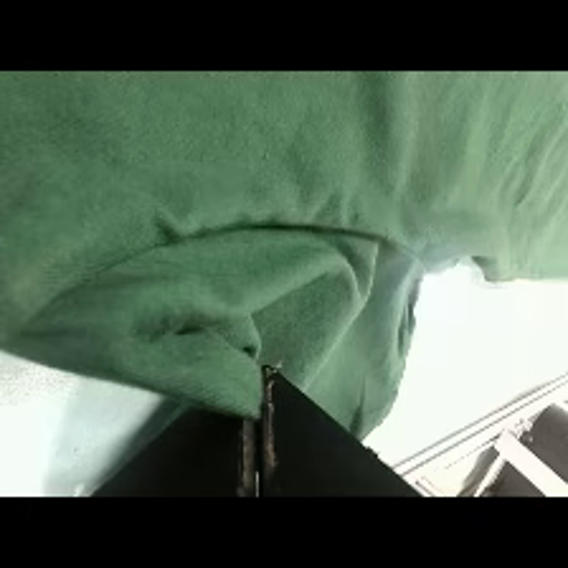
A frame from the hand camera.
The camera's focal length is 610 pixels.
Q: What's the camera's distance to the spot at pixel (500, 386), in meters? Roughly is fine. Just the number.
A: 0.47
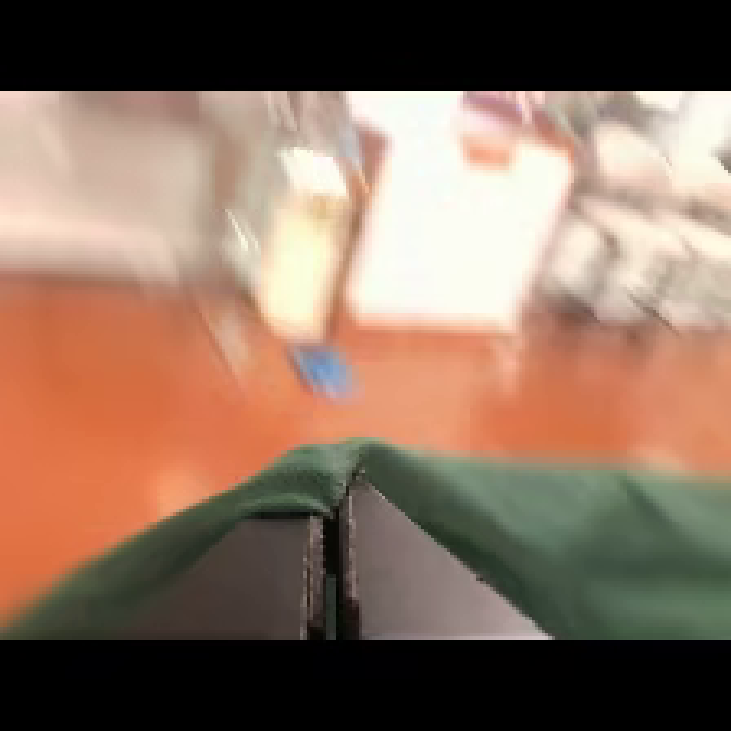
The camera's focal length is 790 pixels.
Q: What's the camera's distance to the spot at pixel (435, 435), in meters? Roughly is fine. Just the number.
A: 2.10
